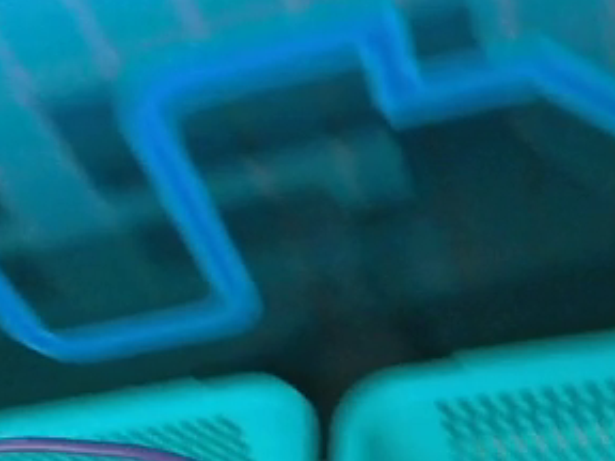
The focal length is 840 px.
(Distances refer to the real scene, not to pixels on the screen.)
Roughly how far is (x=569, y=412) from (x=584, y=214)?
105 millimetres

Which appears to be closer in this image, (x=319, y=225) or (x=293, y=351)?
(x=319, y=225)

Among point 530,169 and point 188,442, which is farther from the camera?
point 188,442

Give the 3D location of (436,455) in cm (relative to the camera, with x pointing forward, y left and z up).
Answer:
(43.1, -6.8, -11.9)

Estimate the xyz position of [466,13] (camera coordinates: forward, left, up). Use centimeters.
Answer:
(31.2, -5.8, 7.9)

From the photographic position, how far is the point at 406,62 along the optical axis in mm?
326

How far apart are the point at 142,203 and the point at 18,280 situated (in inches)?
3.33

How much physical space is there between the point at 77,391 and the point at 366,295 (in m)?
0.180

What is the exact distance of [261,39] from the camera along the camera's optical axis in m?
0.321

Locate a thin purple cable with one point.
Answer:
(161,457)

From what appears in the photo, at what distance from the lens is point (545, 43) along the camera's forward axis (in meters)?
0.319

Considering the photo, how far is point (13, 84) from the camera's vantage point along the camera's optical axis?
1.108 ft

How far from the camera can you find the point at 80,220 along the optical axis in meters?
0.385

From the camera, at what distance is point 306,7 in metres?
0.312

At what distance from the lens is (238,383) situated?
45.2cm

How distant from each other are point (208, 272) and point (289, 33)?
0.134 m

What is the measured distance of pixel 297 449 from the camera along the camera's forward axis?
0.411m

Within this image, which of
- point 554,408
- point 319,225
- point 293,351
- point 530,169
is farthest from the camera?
point 293,351
